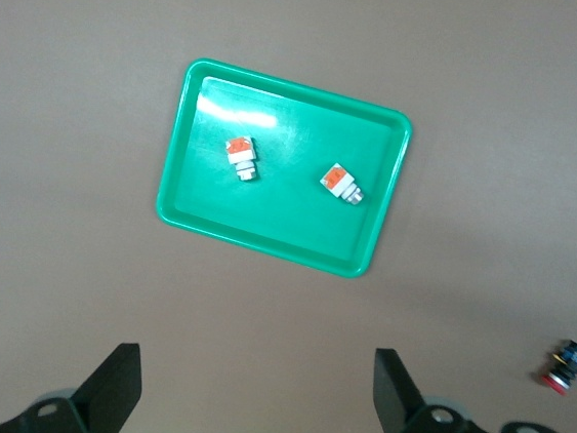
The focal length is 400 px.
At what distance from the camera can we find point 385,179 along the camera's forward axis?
1.920 ft

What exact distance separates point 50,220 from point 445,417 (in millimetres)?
697

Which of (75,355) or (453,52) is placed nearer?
(453,52)

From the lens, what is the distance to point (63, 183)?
2.087 feet

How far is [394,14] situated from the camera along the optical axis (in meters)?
0.566

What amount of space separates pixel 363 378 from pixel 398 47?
0.515 meters

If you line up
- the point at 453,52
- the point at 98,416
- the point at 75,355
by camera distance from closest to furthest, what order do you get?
1. the point at 98,416
2. the point at 453,52
3. the point at 75,355

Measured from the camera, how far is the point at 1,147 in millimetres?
634

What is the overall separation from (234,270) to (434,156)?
13.91 inches

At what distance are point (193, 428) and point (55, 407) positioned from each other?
674 millimetres

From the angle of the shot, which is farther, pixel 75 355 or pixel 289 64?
pixel 75 355

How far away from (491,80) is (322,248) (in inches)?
13.58

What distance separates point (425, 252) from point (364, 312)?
134 mm

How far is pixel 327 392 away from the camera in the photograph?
659 millimetres

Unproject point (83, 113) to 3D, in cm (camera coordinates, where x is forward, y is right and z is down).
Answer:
(61.7, -32.2, -16.2)

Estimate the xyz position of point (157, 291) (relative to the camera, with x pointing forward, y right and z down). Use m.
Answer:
(0.653, -0.217, 0.125)

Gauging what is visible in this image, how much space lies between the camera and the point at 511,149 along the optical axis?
1.910 ft

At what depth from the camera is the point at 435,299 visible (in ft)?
2.046

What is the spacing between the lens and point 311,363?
0.653 meters

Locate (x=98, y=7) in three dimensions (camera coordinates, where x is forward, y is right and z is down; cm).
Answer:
(59.1, -28.5, -31.3)

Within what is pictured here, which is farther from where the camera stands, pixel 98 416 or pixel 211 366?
pixel 211 366

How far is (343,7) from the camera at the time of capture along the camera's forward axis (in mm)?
569

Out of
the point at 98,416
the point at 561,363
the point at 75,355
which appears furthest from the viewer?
the point at 75,355
